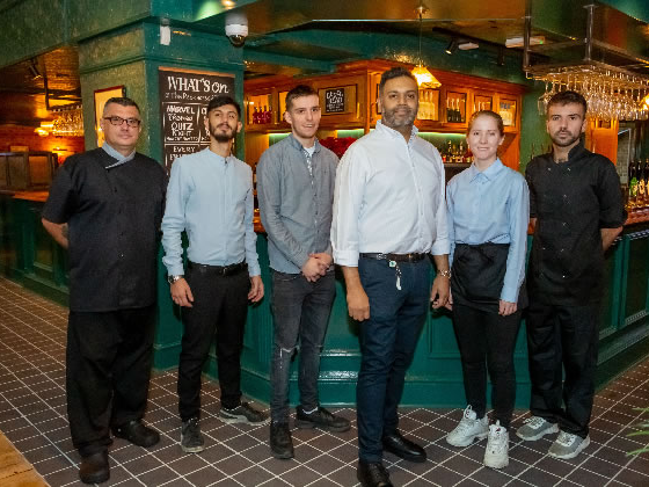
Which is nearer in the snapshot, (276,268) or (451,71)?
(276,268)

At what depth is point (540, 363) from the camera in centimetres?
322

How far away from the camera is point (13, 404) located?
3.81 m

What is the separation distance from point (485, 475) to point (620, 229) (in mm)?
1452

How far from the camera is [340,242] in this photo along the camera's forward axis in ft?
8.39

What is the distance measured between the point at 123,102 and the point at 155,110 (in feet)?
4.87

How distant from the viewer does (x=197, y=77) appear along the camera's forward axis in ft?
14.5

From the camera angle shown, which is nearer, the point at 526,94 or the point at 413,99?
the point at 413,99

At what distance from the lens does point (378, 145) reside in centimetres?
258

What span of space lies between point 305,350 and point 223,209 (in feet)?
3.03

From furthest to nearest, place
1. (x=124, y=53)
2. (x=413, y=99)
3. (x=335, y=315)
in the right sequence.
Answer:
(x=124, y=53)
(x=335, y=315)
(x=413, y=99)

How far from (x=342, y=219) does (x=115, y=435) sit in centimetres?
191

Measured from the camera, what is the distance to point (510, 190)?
9.06 ft

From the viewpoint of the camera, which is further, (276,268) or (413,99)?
(276,268)

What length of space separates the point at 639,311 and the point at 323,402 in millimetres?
2659

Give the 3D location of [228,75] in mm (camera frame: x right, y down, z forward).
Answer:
(-765, -1340, 4634)

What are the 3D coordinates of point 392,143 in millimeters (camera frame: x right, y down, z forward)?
(306, -452, 2599)

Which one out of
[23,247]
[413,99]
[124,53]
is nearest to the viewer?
[413,99]

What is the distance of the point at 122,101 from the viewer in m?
2.82

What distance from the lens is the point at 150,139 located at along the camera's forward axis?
4.24 meters

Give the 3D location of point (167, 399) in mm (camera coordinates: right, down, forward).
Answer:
(-1040, 1033, 3843)

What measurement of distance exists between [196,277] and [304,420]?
3.51 feet

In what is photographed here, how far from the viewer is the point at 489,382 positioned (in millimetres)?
3578
